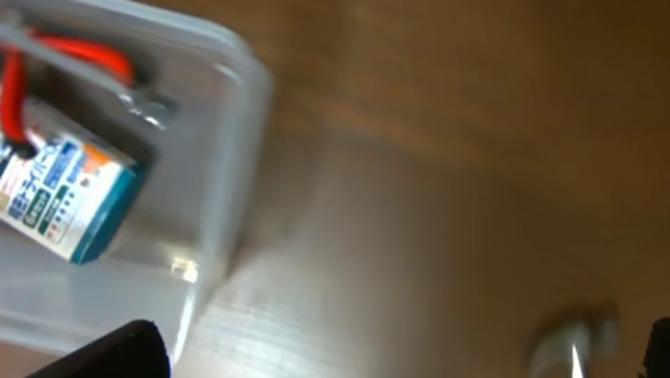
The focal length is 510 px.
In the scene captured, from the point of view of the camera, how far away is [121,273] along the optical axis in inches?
15.32

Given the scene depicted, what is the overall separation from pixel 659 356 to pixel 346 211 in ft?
0.923

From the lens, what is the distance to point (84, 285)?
1.294 ft

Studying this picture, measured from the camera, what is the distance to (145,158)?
37.5 cm

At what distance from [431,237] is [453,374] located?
0.104 meters

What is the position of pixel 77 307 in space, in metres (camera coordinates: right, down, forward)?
(-0.185, 0.086, 0.397)

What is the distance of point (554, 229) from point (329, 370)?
192mm

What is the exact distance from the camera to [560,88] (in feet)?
1.085

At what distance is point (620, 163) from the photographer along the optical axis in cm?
33.2

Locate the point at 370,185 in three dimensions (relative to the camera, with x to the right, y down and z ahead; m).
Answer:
(0.026, -0.003, 0.357)

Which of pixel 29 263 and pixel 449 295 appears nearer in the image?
pixel 449 295

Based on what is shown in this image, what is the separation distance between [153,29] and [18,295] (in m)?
0.218

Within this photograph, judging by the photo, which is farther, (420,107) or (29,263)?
(29,263)

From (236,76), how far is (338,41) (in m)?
0.074

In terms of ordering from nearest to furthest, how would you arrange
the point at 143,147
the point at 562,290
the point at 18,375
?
the point at 562,290 < the point at 143,147 < the point at 18,375

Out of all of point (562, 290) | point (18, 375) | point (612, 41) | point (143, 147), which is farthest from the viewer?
point (18, 375)

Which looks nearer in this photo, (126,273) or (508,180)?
(508,180)

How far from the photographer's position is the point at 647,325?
0.345m

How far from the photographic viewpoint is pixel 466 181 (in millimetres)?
348

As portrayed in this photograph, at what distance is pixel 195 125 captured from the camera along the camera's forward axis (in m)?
0.367

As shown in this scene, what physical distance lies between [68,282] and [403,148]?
26.1cm

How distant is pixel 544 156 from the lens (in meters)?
0.338

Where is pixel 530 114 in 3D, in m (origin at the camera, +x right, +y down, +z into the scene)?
(0.135, -0.051, 0.336)
